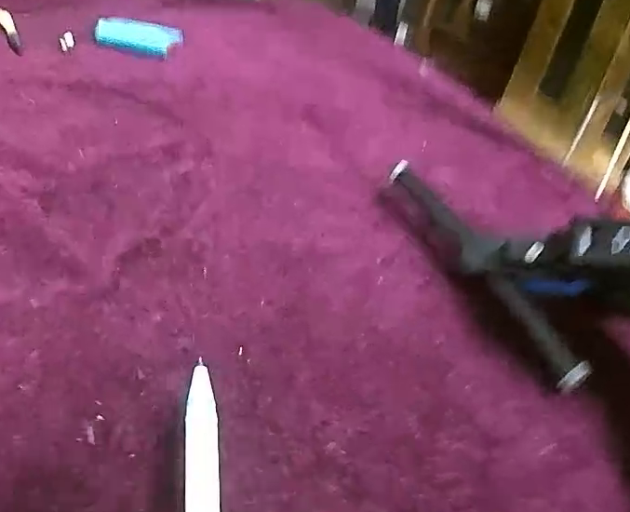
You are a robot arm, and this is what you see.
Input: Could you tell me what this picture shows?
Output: A slightly blurry view of a purple-red cloth-covered surface with a white pointed object, a black T-shaped device and a small light blue item on it.
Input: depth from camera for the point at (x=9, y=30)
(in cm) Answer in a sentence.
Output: The point at (x=9, y=30) sits about 42.6 cm away.
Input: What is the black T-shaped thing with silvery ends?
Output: A black device with a crossbar, possibly a gripper
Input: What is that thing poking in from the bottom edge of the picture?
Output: A white, pointed, pen-like object
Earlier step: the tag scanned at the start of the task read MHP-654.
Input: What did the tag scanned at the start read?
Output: MHP-654
